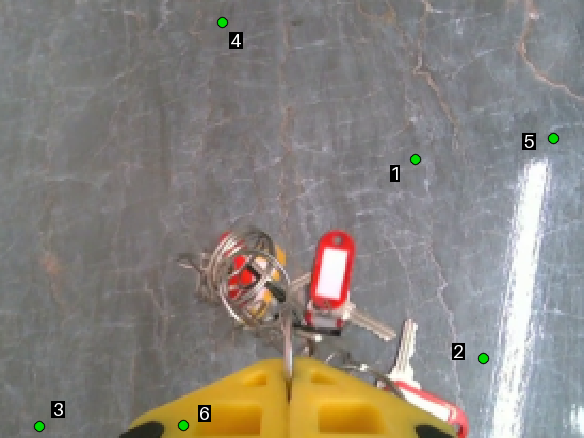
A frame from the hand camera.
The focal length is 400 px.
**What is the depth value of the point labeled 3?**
24.3 centimetres.

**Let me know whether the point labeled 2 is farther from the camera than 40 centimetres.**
No.

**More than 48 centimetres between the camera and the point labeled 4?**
No.

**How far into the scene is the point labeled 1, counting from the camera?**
25.5 centimetres.

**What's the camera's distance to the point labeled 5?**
24.8 centimetres.

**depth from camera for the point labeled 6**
6.3 centimetres.

